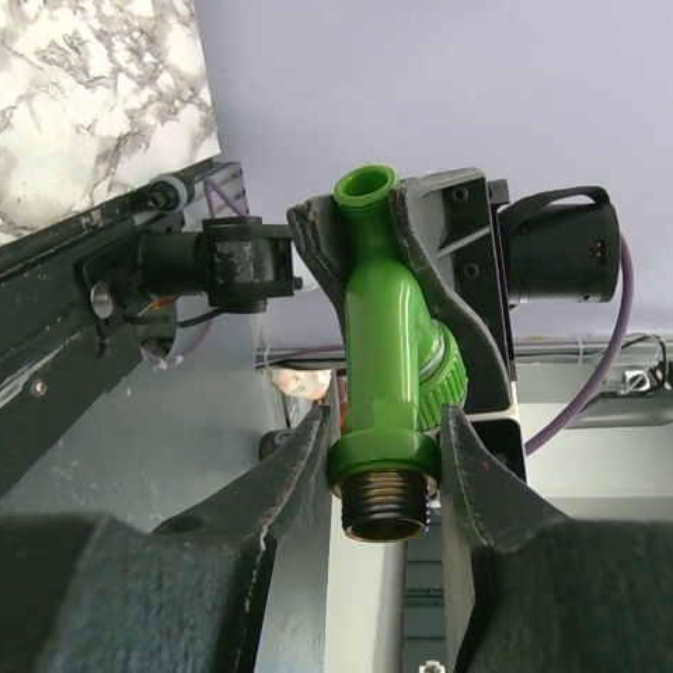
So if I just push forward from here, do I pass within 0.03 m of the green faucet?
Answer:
Yes.
